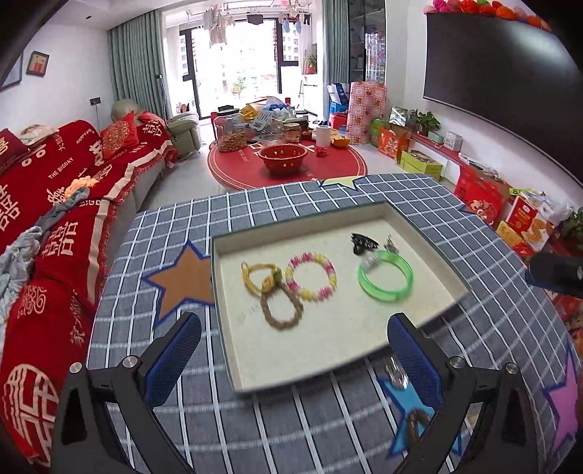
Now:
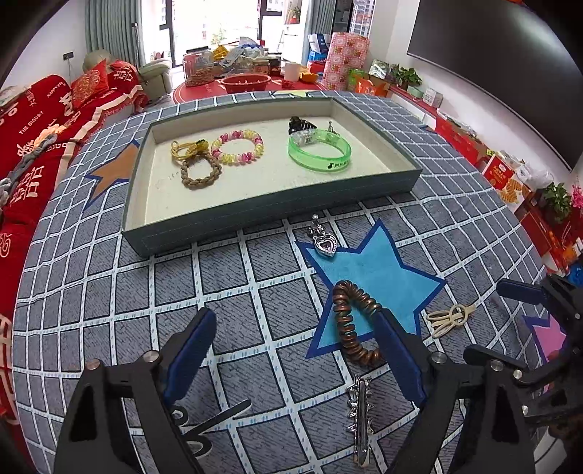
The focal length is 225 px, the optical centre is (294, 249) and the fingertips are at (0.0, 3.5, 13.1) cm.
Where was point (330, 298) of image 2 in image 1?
[403, 420]
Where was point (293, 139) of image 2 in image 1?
[362, 268]
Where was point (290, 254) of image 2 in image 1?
[373, 390]
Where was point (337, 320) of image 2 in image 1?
[408, 434]
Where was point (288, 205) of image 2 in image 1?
[371, 353]
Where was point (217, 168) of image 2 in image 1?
[299, 307]
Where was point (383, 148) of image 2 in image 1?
[439, 264]
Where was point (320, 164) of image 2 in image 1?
[389, 297]
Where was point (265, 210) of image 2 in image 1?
[353, 360]
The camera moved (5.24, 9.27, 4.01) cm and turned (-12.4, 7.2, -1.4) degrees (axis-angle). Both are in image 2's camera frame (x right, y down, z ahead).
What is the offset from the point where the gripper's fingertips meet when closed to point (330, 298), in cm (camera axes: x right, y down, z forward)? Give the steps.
Same point in image 1: (403, 420)
Lens distortion: too large to triangulate
Estimated depth ~ 15.5 cm
Right of the camera = (x - centre x) * depth / focal length = (330 - 294) * 15.5 / 225 = 2.5 cm
Down from the camera = (y - centre y) * depth / focal length = (298 - 249) * 15.5 / 225 = 3.4 cm
From the fingertips = (right, down, depth) - fingertips = (2.5, 3.4, 15.5) - (0.0, 3.5, 13.1) = (2.5, -0.1, 2.4) cm
Between the fingers? no
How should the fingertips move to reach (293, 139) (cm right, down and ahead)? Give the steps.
Same point in image 1: (362, 268)
Lens distortion: too large to triangulate
Estimated depth ~ 24.4 cm
Right of the camera ~ -0.1 cm
Down from the camera ~ -13.0 cm
From the fingertips = (right, down, depth) - fingertips = (-0.1, -13.0, 24.4) - (0.0, 3.5, 13.1) = (-0.1, -16.5, 11.3) cm
Between the fingers? no
